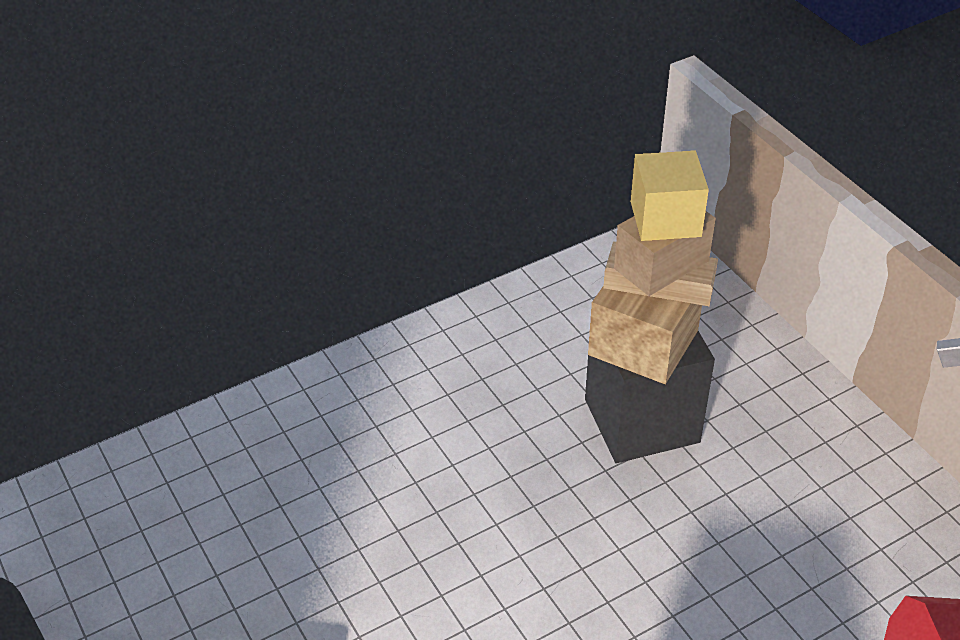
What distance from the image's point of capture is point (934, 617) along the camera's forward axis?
394 millimetres

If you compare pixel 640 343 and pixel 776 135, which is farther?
pixel 776 135

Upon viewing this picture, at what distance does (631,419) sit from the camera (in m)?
0.779

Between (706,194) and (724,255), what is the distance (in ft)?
0.832

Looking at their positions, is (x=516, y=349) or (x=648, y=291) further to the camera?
(x=516, y=349)

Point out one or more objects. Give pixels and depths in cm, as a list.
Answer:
- block (669, 195): 67.8 cm

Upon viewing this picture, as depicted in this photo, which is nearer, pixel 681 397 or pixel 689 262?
pixel 689 262

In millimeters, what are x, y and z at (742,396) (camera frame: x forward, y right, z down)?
(843, 168, 49)

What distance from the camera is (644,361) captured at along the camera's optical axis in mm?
745

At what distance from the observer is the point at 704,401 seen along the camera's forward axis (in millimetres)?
788

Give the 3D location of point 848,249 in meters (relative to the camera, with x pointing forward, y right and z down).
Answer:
(0.802, 0.224, -0.043)

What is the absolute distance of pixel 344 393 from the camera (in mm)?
847

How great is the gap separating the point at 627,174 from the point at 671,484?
1.609 meters

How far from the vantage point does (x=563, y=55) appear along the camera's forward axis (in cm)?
262.0

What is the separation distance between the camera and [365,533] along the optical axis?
770 millimetres

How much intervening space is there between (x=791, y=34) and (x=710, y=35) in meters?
0.164

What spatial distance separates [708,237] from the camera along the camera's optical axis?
719 millimetres
